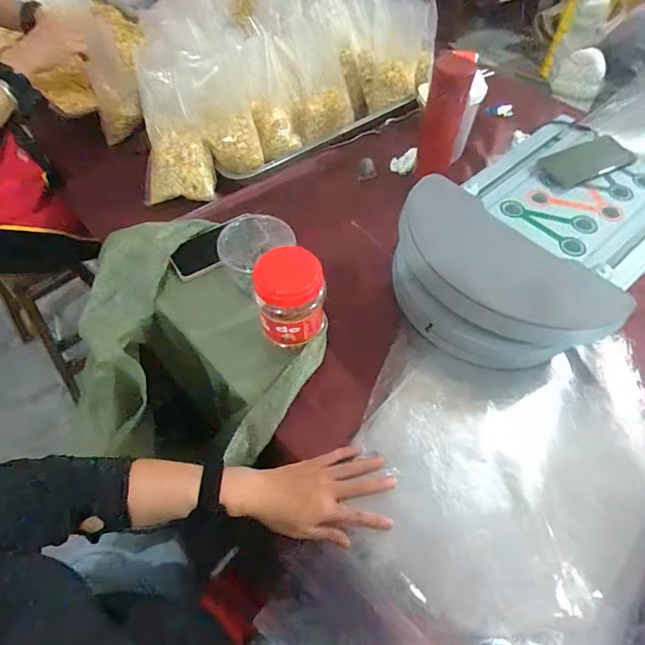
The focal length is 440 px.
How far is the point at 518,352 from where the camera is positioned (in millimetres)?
577

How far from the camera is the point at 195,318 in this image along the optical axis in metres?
0.66

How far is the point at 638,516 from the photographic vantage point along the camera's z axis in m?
0.47

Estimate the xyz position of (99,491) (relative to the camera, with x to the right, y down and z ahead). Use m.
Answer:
(-0.210, 0.159, 0.416)

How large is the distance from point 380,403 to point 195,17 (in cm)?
83.5

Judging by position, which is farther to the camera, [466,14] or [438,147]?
[466,14]

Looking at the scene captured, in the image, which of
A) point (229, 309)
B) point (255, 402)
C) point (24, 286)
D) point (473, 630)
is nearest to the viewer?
point (473, 630)

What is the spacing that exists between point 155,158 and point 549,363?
69.1cm

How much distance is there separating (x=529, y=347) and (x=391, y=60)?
0.63m

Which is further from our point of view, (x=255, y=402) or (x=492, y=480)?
(x=255, y=402)

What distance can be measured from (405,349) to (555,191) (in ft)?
1.22

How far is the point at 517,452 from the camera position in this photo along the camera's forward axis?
0.54 metres

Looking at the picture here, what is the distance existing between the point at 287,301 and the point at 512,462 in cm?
33.5

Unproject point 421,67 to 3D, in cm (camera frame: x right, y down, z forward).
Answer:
(19.9, -51.6, 89.3)

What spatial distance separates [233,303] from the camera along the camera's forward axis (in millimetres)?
670

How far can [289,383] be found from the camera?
1.905ft

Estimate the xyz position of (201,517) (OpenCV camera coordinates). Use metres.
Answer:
(-0.160, 0.257, 0.583)

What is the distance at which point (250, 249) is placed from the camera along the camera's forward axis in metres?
0.69

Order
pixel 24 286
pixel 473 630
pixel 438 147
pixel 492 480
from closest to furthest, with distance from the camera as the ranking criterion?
pixel 473 630
pixel 492 480
pixel 438 147
pixel 24 286

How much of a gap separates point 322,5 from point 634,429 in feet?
3.04

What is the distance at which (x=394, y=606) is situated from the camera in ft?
1.53

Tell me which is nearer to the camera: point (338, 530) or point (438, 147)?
point (338, 530)

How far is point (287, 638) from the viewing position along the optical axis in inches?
19.01
